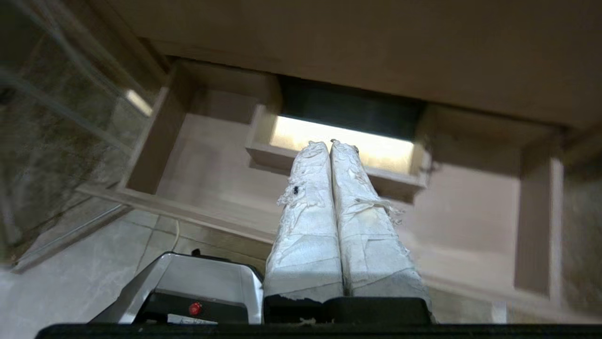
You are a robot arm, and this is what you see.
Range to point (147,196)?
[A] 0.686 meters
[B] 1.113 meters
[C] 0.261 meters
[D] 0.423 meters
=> [A]
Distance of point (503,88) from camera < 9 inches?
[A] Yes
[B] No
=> [B]
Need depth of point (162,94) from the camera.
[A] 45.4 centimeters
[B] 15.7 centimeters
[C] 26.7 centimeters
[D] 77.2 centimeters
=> [D]
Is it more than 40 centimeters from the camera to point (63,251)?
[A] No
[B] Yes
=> [B]
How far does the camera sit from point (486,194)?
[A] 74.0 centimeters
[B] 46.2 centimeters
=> [A]
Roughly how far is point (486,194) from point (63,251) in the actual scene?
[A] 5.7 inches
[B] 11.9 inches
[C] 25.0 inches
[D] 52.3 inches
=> [D]
